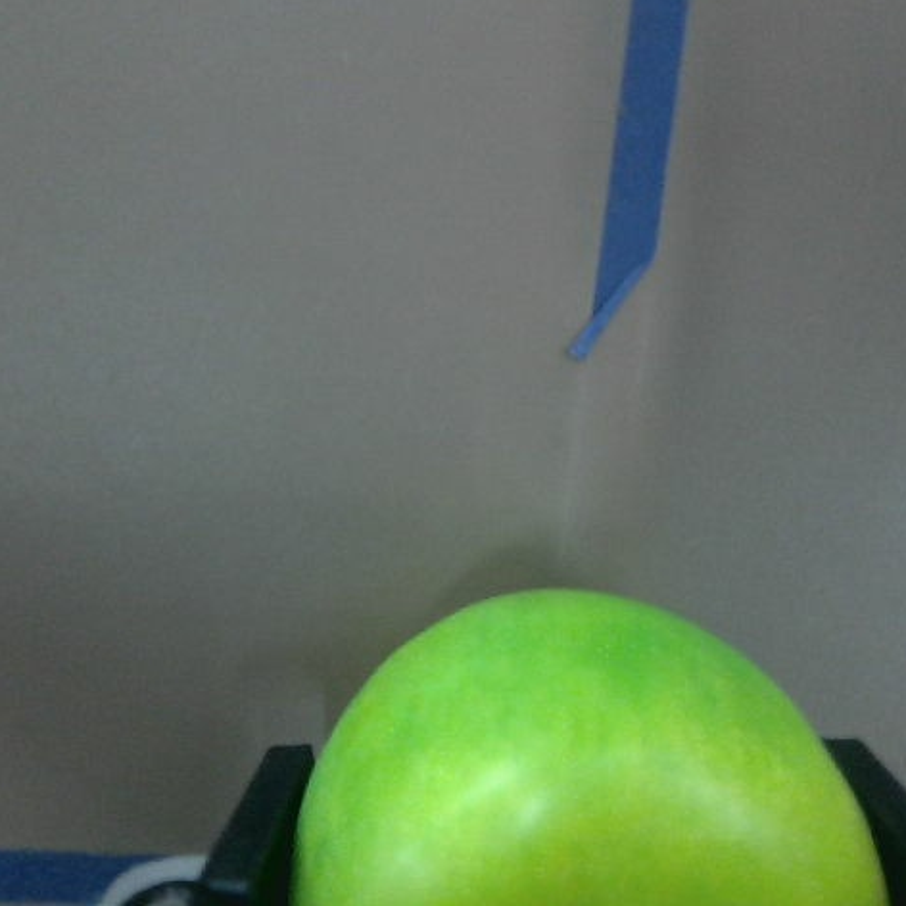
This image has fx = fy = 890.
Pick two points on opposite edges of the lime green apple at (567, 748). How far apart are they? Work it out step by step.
Actual span ≈ 7.0 cm
Opposite edges: (325, 748), (824, 748)
Span in the image = 824 - 325 = 499 px
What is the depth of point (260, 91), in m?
0.143
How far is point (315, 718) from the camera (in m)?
0.158
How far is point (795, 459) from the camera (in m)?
0.163
